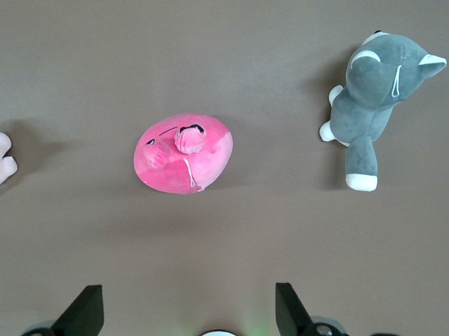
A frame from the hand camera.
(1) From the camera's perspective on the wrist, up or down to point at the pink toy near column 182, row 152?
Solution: Up
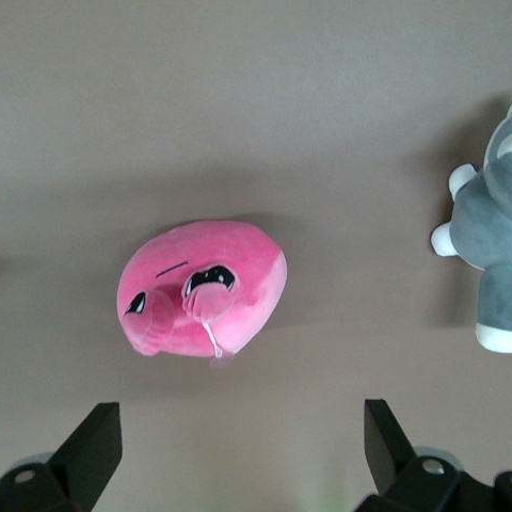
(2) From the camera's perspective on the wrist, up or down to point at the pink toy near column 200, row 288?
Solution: Up
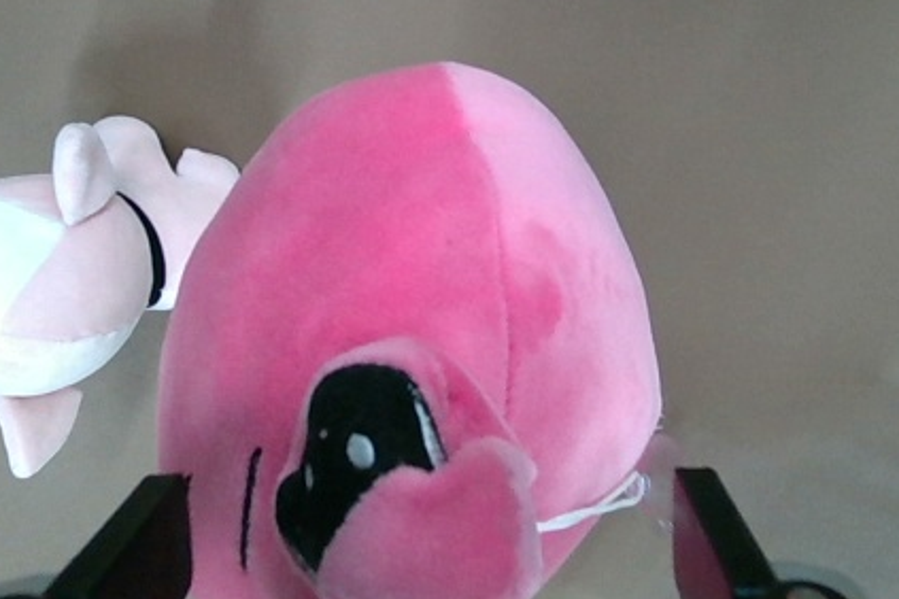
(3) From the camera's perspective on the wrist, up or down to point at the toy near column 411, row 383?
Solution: Up
